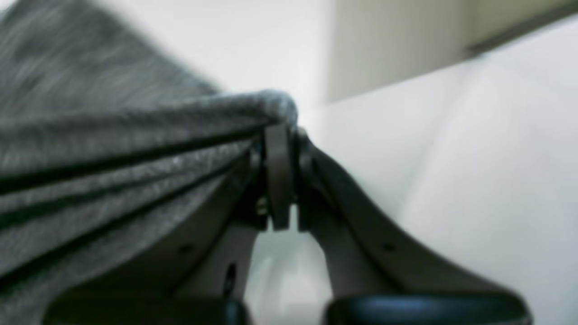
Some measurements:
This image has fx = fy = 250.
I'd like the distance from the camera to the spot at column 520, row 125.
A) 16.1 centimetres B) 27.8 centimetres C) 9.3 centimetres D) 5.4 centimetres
B
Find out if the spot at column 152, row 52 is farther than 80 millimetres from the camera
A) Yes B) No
A
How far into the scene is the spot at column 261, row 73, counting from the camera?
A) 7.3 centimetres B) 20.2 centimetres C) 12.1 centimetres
B
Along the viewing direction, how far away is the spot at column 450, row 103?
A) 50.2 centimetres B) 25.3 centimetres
B
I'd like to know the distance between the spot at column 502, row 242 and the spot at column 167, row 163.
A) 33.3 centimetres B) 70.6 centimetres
A
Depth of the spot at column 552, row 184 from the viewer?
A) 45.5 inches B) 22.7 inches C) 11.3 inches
C
